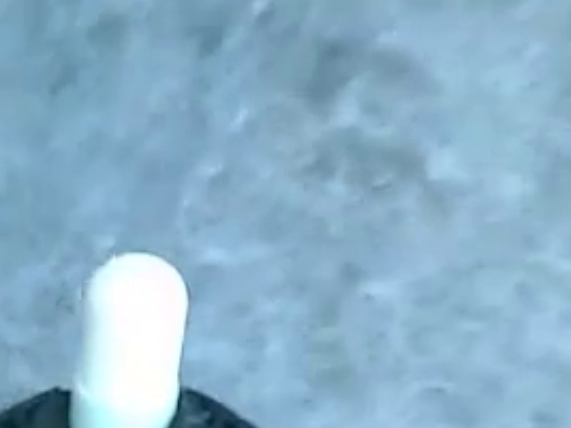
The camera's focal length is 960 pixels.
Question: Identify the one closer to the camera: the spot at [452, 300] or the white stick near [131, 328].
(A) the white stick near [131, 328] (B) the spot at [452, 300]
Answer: (A) the white stick near [131, 328]

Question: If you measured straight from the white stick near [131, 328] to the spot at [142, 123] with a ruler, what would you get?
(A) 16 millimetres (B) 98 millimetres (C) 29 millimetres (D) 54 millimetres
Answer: (D) 54 millimetres

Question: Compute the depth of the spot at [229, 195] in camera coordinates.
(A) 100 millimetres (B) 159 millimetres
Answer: (B) 159 millimetres

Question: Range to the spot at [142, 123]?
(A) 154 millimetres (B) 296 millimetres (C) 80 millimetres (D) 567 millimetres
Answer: (A) 154 millimetres

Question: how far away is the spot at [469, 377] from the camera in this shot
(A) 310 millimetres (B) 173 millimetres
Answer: (B) 173 millimetres

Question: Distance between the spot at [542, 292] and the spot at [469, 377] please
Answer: 19 millimetres

